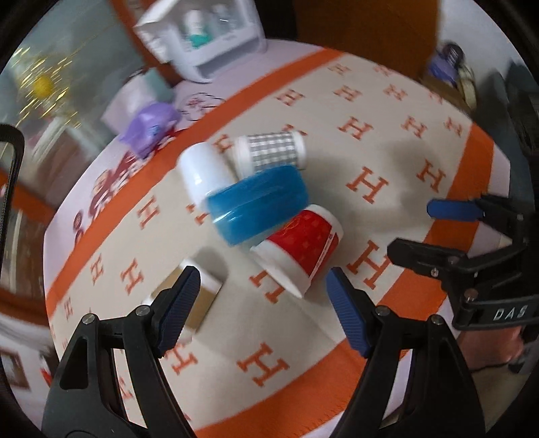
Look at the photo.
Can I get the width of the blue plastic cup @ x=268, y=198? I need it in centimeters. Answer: Approximately 6.1 centimetres.
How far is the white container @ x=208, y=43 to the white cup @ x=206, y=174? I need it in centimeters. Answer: That's roughly 40.8 centimetres.
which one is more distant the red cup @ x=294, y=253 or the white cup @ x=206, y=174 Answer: I'd go with the white cup.
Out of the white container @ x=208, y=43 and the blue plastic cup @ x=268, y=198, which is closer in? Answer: The blue plastic cup, it seems.
